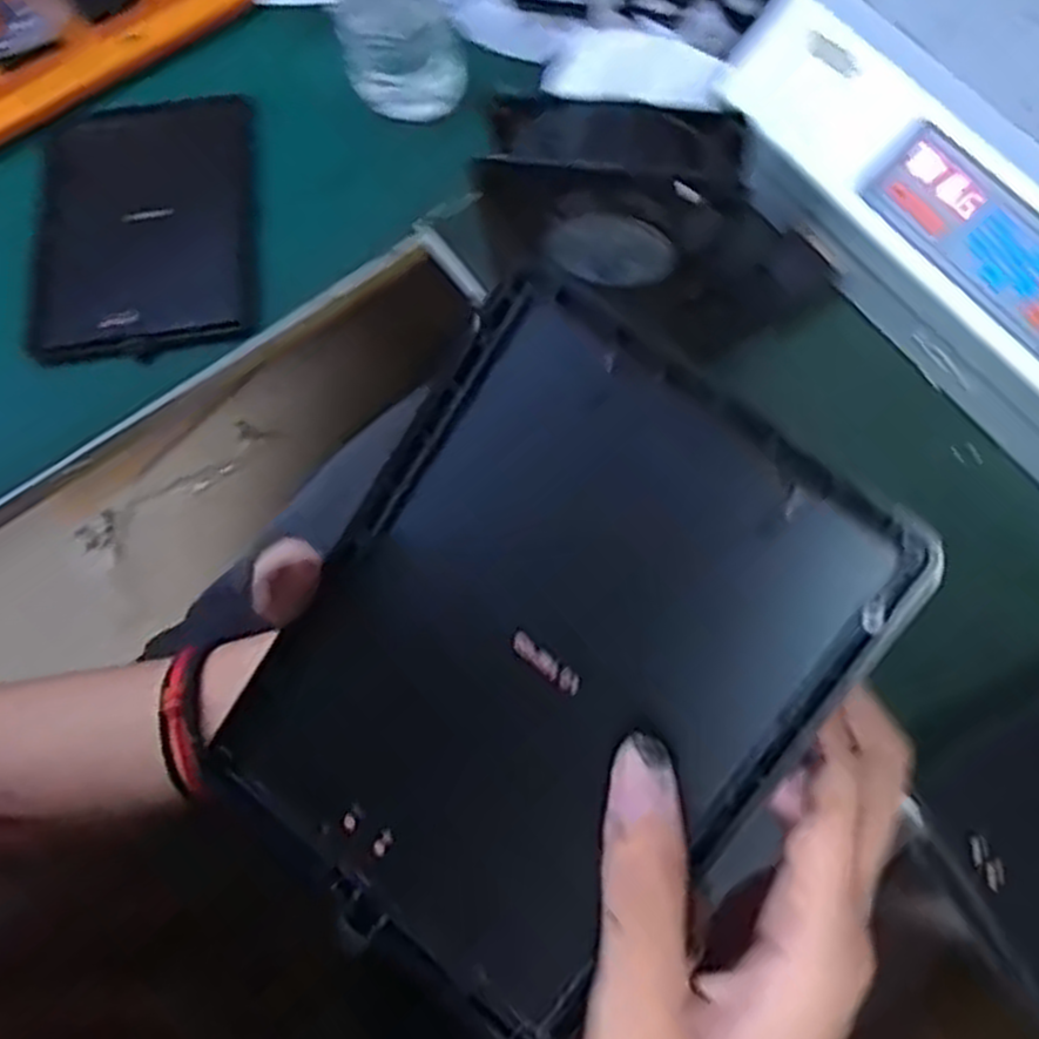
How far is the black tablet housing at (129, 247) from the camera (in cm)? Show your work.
Endpoints: (146, 104), (146, 358)
Actual size ~ 14.6 cm
Size in pixels = 358 - 104 = 254 px
Focal length ~ 930 px
Distance = focal length * actual size / size in pixels = 930 * 14.6 / 254 = 53.5 cm
